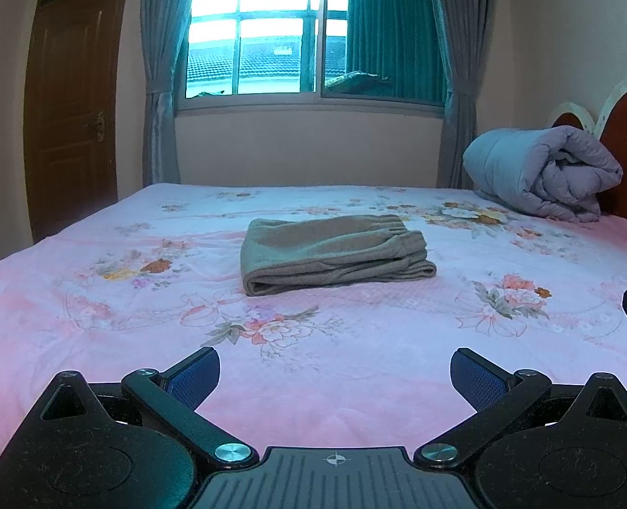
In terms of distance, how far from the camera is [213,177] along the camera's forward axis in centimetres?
194.7

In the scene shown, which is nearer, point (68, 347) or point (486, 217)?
point (68, 347)

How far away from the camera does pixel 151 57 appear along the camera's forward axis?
1.578 m

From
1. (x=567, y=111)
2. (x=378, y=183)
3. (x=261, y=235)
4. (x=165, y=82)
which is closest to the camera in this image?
(x=261, y=235)

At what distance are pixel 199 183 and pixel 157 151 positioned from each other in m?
0.325

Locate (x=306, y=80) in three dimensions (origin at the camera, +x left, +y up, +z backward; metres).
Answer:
(0.052, 1.036, -1.919)

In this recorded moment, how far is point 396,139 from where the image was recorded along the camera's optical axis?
1948 millimetres

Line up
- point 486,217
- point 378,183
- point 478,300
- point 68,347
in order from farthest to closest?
point 378,183
point 486,217
point 478,300
point 68,347

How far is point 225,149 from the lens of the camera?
6.264ft

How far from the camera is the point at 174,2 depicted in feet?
4.929

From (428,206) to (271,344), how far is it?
2.995 ft

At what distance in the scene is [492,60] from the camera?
69.27 inches

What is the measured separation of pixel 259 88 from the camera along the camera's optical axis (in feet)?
6.289

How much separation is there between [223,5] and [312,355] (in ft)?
7.317

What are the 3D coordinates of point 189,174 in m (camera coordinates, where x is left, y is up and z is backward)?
(0.725, 0.466, -1.936)

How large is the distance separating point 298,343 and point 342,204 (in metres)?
0.773

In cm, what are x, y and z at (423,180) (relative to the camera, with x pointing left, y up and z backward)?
(-65.5, 45.3, -202.3)

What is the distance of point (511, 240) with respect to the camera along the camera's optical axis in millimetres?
764

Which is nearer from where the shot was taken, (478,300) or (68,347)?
(68,347)

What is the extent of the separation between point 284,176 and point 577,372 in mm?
1834

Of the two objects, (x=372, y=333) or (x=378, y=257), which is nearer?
(x=372, y=333)

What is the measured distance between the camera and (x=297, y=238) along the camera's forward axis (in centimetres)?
59.4

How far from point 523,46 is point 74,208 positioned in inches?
118.49
